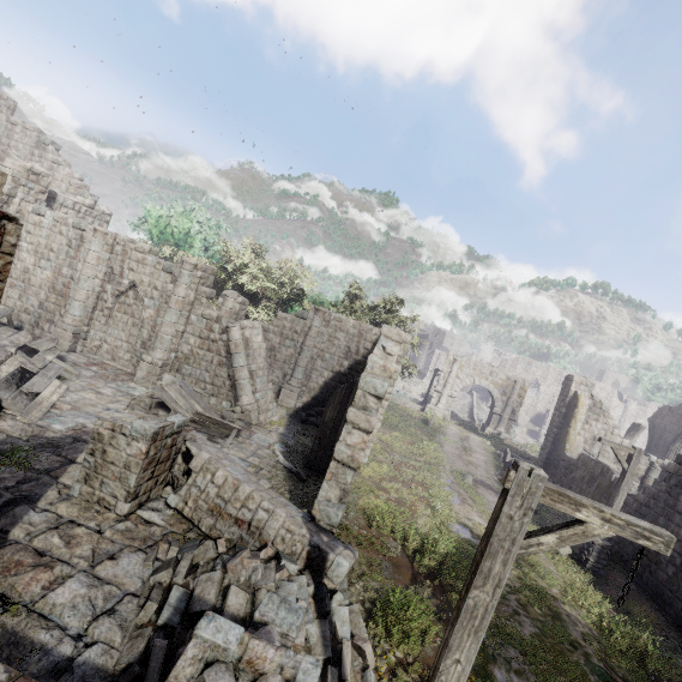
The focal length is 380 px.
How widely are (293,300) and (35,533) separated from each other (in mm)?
23416

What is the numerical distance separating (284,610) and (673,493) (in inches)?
604

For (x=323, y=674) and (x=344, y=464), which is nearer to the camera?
(x=323, y=674)

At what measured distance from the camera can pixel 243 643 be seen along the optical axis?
3.91 metres

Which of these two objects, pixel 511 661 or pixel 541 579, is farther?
pixel 541 579

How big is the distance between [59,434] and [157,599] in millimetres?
6973

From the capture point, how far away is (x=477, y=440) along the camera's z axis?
2907 centimetres

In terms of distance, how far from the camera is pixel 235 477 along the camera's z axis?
29.1 ft

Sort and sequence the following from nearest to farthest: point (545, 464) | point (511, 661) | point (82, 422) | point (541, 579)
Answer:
point (511, 661)
point (541, 579)
point (82, 422)
point (545, 464)

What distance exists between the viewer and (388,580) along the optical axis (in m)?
8.92

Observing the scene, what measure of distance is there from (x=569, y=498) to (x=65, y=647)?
22.6 ft

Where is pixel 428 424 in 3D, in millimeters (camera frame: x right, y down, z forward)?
(7007, 6752, 30017)

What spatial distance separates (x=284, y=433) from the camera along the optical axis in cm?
1724

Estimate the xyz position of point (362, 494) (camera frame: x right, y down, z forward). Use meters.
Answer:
(0.78, 5.46, 13.33)

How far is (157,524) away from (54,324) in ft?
51.1

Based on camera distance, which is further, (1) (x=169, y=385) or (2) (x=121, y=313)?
(2) (x=121, y=313)

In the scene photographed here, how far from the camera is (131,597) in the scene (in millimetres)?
6447

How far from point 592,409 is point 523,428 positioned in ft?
118

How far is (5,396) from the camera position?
37.2 ft

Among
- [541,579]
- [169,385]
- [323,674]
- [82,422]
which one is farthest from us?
[169,385]

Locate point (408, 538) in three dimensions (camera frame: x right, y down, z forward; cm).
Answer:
(206, 604, 1136)

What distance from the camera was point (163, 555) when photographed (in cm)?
763

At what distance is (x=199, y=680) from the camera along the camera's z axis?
11.8 feet
